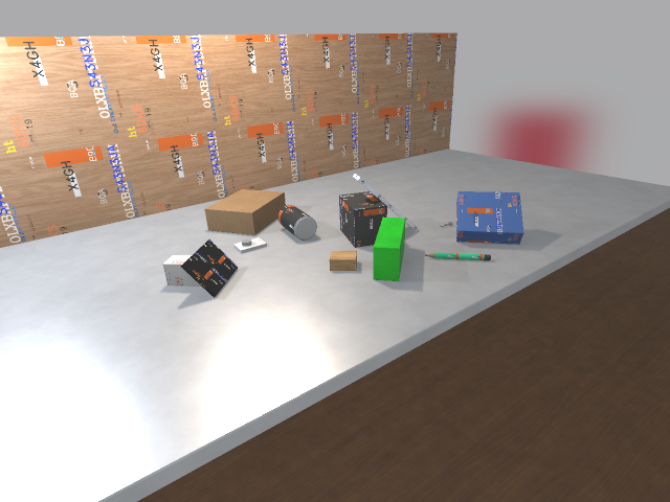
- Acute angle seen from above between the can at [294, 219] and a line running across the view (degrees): 62
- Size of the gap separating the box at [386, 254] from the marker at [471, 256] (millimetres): 49
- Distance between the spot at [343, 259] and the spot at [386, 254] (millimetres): 109
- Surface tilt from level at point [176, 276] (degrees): 90
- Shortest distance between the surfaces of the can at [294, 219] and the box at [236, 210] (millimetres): 45
